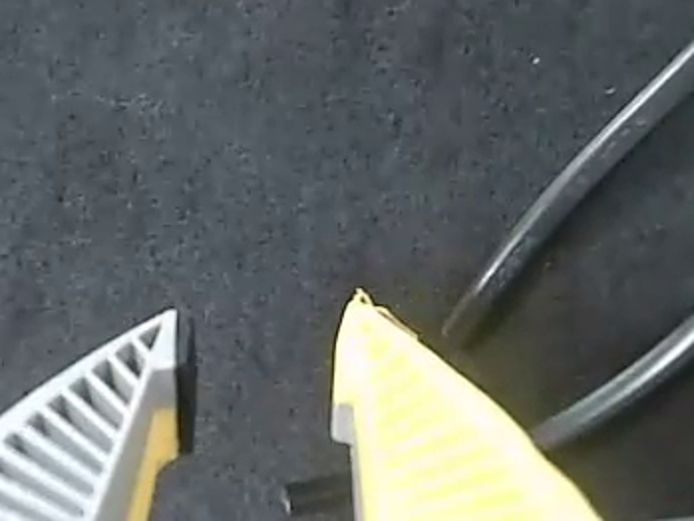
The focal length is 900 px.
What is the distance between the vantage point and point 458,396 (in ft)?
0.363

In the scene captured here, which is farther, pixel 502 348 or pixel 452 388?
pixel 502 348

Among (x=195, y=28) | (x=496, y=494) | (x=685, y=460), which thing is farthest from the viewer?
(x=195, y=28)

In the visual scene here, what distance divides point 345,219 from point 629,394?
50mm

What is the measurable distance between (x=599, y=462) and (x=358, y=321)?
42mm

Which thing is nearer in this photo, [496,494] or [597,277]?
[496,494]

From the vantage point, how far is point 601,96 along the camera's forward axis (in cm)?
14.5

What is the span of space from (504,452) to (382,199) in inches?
2.30

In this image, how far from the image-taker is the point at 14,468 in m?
0.093

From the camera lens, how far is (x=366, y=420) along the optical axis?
10.9 cm

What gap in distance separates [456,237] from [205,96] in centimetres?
5.0

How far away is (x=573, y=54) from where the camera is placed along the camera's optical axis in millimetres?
146

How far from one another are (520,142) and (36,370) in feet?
0.304

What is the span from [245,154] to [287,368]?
0.123ft

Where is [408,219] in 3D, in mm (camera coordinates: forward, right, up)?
(149, 10, 7)

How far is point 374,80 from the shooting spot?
0.498 feet

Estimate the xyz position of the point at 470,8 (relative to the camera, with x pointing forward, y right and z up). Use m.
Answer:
(0.150, 0.020, 0.041)

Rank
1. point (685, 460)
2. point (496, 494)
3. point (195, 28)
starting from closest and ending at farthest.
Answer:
point (496, 494) → point (685, 460) → point (195, 28)

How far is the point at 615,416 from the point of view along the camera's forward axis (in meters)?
0.140

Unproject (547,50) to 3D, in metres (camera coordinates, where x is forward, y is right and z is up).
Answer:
(0.147, 0.032, 0.033)

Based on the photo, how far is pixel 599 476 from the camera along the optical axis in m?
0.140

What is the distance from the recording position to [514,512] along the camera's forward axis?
9.4 centimetres

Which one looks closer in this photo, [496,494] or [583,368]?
[496,494]
